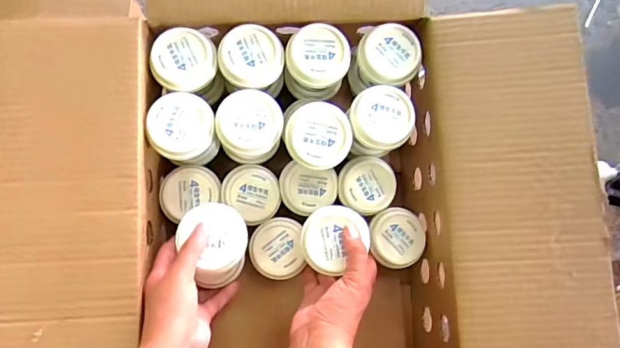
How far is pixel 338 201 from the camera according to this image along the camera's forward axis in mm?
570

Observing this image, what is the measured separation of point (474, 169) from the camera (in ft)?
1.567

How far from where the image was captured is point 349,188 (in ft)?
1.808

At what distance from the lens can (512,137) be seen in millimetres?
480

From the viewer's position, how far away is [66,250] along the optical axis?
442 millimetres

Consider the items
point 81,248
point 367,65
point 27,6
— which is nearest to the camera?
point 81,248

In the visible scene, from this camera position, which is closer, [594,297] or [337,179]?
[594,297]

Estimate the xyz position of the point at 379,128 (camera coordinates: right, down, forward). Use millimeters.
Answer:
(74, -49, 496)

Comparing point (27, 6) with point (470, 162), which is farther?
point (27, 6)

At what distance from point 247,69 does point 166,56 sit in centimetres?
8.6

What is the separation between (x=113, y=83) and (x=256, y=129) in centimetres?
14.9

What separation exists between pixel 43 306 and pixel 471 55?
1.618ft

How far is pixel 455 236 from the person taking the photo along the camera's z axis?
0.476 metres

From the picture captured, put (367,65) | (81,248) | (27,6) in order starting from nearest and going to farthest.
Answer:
(81,248) < (367,65) < (27,6)

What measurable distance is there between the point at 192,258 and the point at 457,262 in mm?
264

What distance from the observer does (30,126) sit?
1.479ft

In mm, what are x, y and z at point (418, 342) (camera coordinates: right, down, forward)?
(140, 218, 597)

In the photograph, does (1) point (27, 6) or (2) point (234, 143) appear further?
(1) point (27, 6)

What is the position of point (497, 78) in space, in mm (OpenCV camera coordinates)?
(196, -101, 484)

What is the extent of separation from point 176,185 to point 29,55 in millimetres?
195

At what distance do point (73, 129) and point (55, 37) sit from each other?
96 millimetres

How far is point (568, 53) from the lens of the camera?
19.03 inches

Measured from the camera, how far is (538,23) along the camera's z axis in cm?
49.1
